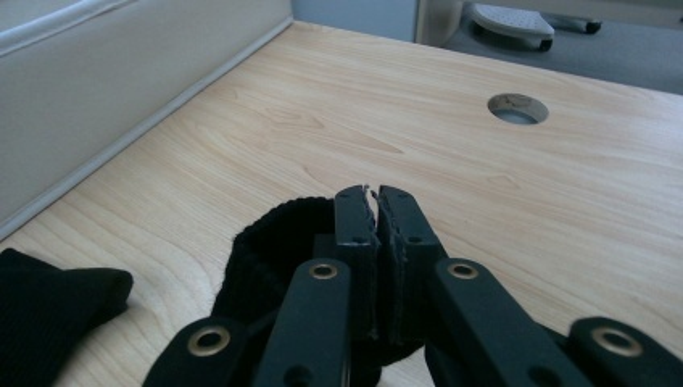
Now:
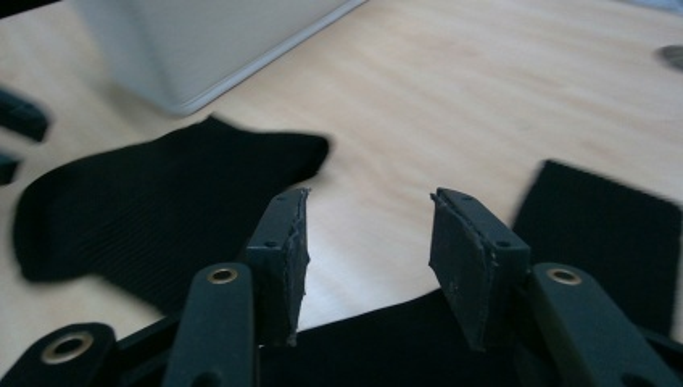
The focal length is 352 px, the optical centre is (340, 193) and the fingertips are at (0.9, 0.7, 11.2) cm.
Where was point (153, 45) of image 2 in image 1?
out of view
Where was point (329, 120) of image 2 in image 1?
[155, 231]
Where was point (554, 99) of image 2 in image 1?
[392, 167]
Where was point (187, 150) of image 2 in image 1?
out of view
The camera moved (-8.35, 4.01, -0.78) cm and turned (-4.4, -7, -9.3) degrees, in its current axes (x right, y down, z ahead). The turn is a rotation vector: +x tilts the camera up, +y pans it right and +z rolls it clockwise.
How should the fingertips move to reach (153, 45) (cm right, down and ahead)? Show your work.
Same point in image 1: out of view, so can't triangulate
Estimated depth: about 21.3 cm
Right of the camera: about -11.5 cm
Down from the camera: about -9.0 cm
Offset = (right, down, depth) - fingertips = (-11.5, -9.0, 21.3) - (0.9, 0.7, 11.2) = (-12.4, -9.7, 10.1) cm
Is that point where the fingertips would close? no
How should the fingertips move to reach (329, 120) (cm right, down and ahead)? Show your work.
Same point in image 1: (155, 231)
Lens distortion: small
With the camera's turn undone = (155, 231) rotated by (4.4, 7, 9.3) degrees = (206, 177)
Parallax in x = 206 - 329 = -123 px
Pixels from centre = 206 - 340 = -134 px
Depth = (focal length * move right - pixels from centre * move ahead) / parallax = (352 * (-8.35) - (-134) * (-0.78)) / (-123) = (-2939.2 - 104.52) / (-123) = -3043.72 / (-123) = 24.7 cm
Right of the camera = (x - centre x) * depth / focal length = (329 - 340) * 24.7 / 352 = -0.8 cm
Down from the camera = (y - centre y) * depth / focal length = (120 - 193) * 24.7 / 352 = -5.1 cm
Offset = (right, down, depth) - fingertips = (-0.8, -5.1, 24.7) - (0.9, 0.7, 11.2) = (-1.7, -5.8, 13.5) cm
Is that point where the fingertips would close? no
